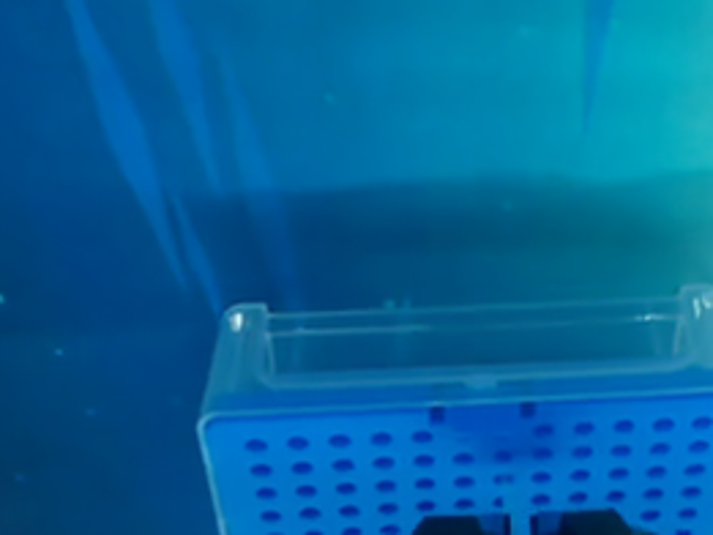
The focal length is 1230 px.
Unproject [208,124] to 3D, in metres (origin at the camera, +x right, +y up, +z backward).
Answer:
(-0.030, 0.030, -0.262)

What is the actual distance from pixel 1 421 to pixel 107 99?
0.108 m

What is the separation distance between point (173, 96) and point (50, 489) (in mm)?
137

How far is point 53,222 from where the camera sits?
0.927 ft

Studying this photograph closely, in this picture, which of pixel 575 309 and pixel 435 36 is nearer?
pixel 435 36

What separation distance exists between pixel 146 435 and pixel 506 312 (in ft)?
0.330

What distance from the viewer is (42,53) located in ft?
0.826

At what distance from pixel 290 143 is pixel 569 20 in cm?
6.5

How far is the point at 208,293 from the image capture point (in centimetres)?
29.6

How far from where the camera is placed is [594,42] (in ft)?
0.802

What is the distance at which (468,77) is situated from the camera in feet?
0.825

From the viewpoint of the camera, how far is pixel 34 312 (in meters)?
0.302

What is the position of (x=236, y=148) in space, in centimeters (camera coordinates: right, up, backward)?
(-2.5, 2.5, -26.7)

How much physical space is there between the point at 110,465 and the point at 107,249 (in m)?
0.078

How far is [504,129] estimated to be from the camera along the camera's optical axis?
0.260 metres

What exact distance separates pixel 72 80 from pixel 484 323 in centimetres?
10.9

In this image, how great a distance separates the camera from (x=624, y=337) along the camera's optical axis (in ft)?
0.975

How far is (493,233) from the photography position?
0.921ft

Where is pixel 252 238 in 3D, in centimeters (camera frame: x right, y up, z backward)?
(-2.3, 0.7, -28.4)
